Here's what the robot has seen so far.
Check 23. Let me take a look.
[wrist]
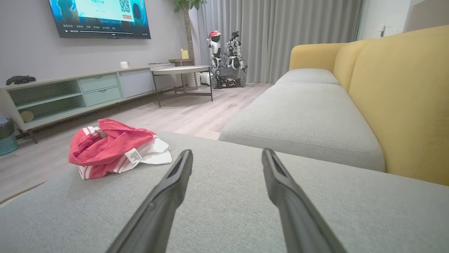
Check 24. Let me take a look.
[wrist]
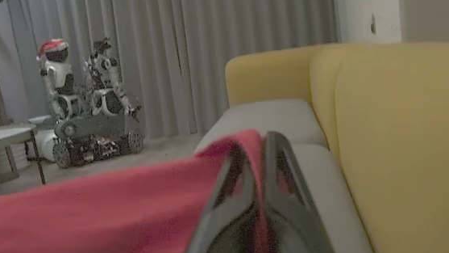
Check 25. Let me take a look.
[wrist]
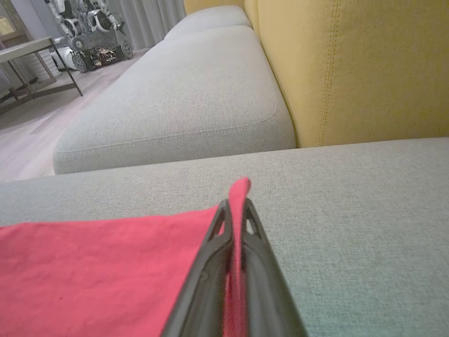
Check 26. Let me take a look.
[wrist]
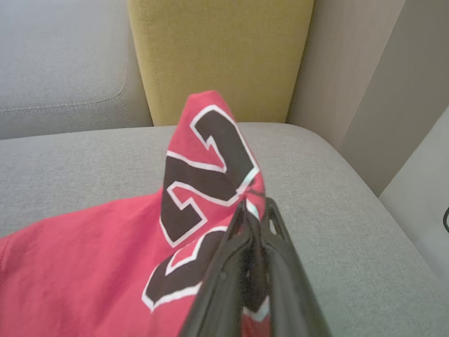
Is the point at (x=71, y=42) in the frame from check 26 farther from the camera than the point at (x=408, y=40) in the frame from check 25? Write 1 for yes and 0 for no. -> 1
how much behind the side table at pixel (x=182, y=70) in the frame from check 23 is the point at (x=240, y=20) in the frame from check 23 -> approximately 1.37 metres
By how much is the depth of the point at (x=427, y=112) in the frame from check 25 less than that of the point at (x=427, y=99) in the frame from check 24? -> 0.11 metres
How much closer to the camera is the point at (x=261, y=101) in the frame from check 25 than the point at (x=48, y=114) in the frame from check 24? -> 3.39 metres
